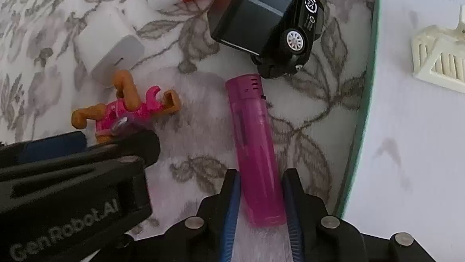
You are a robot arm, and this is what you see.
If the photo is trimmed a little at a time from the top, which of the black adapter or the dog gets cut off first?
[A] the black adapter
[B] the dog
[A] the black adapter
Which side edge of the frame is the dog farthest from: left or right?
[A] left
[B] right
[B] right
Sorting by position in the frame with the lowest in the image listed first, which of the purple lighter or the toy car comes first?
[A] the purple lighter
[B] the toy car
[A] the purple lighter
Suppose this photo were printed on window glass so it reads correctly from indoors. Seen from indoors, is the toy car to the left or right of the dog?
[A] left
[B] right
[B] right
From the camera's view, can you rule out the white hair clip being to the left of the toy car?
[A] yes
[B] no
[A] yes
